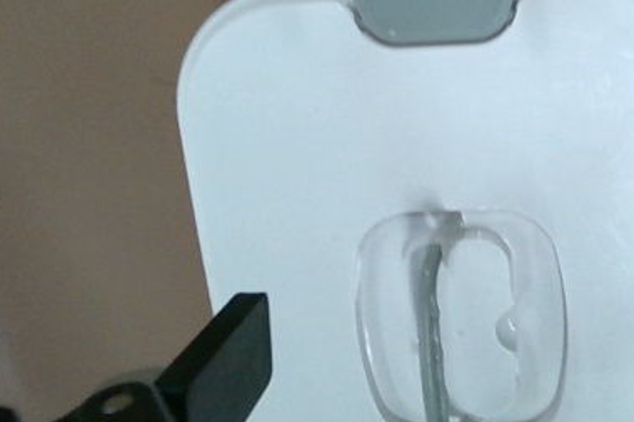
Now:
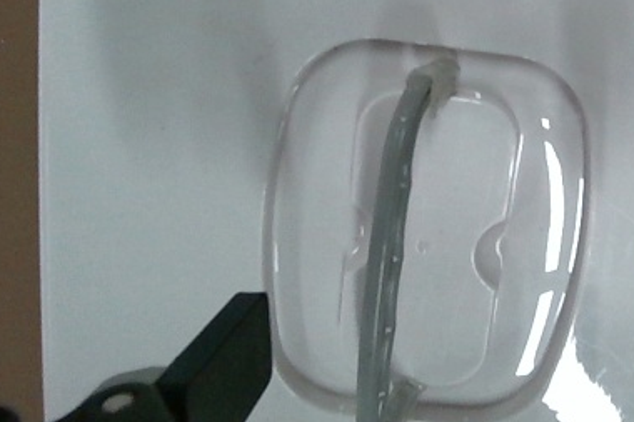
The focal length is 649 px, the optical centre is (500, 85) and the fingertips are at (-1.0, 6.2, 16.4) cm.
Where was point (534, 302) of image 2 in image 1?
[543, 355]
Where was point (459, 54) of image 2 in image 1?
[461, 213]
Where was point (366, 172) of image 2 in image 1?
[413, 288]
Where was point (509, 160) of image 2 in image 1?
[506, 272]
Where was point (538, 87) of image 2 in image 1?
[516, 224]
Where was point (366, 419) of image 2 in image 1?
out of view
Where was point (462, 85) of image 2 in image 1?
[467, 229]
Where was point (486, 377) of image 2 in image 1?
[520, 406]
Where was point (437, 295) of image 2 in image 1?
[477, 360]
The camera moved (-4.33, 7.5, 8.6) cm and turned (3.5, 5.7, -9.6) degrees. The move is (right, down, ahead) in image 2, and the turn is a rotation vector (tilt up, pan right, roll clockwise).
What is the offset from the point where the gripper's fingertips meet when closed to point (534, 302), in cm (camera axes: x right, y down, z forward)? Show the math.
Match in image 1: (543, 355)
Lens distortion: small
Without the rotation = (543, 355) rotated by (-3.5, -5.7, 9.6) degrees = (429, 401)
Parallax in x = 429 - 534 = -105 px
Pixels from centre = 429 - 500 = -71 px
Depth = (focal length × move right - pixels from centre × move ahead) / parallax = (649 × (-4.33) - (-71) × 8.6) / (-105) = (-2810.17 - (-610.6)) / (-105) = -2199.57 / (-105) = 20.9 cm
Right of the camera = (x - centre x) × depth / focal length = (534 - 500) × 20.9 / 649 = 1.1 cm
Down from the camera = (y - centre y) × depth / focal length = (302 - 85) × 20.9 / 649 = 7.0 cm
From the fingertips = (right, down, depth) - fingertips = (1.1, 7.0, 20.9) - (-1.0, 6.2, 16.4) = (2.1, 0.8, 4.5) cm
Between the fingers? no
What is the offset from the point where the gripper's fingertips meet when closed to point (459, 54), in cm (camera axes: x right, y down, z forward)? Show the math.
Match in image 1: (461, 213)
Lens distortion: small
Without the rotation = (461, 213) rotated by (-3.5, -5.7, 9.6) degrees = (370, 242)
Parallax in y = 242 - 54 = 188 px
Pixels from centre = 242 - 85 = 157 px
Depth = (focal length × move down - pixels from centre × move ahead) / parallax = (649 × 7.5 - 157 × 8.6) / 188 = (4867.5 - 1350.2) / 188 = 3517.3 / 188 = 18.7 cm
Right of the camera = (x - centre x) × depth / focal length = (459 - 500) × 18.7 / 649 = -1.2 cm
Down from the camera = (y - centre y) × depth / focal length = (54 - 85) × 18.7 / 649 = -0.9 cm
From the fingertips = (right, down, depth) - fingertips = (-1.2, -0.9, 18.7) - (-1.0, 6.2, 16.4) = (-0.2, -7.1, 2.3) cm
Between the fingers? no
